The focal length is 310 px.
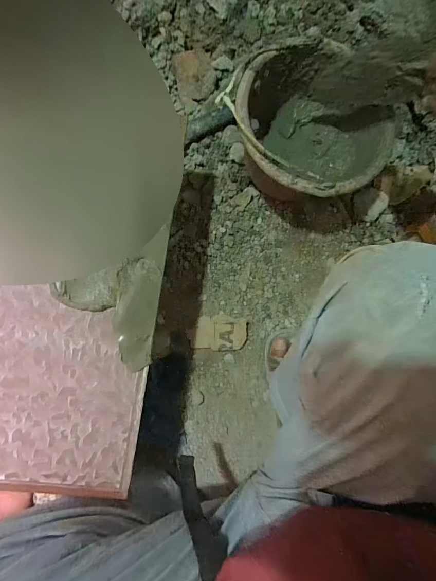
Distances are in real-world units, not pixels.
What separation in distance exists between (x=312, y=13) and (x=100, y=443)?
90.3cm

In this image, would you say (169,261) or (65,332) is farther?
(169,261)

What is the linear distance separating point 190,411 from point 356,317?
0.446m

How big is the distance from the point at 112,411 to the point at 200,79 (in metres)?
0.629

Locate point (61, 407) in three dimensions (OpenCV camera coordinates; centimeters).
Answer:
(-18.7, 14.1, 37.3)

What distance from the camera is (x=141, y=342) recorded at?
38.8cm

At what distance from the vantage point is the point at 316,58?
504 mm

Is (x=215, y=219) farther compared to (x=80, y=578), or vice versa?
(x=215, y=219)

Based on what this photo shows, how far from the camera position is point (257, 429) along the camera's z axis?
23.39 inches

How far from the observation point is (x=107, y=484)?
0.371 metres

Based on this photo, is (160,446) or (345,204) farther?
(345,204)

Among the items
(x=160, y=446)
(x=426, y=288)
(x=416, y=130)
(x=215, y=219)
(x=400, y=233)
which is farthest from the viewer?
(x=416, y=130)

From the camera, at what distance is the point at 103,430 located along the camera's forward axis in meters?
0.377

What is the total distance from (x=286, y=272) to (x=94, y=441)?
1.479 feet

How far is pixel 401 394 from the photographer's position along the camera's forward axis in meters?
0.224

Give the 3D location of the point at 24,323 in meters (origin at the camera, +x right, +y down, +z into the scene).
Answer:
(-0.234, 0.040, 0.378)

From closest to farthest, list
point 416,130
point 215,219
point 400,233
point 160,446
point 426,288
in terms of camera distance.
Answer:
point 426,288
point 160,446
point 215,219
point 400,233
point 416,130

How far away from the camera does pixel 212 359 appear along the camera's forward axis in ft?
1.973

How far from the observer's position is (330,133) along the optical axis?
1.864 feet

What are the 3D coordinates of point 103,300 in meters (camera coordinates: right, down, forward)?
(-0.143, 0.012, 0.389)

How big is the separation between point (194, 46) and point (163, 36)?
6.7cm

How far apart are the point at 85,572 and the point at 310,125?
0.691 m

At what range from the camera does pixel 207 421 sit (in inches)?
23.21
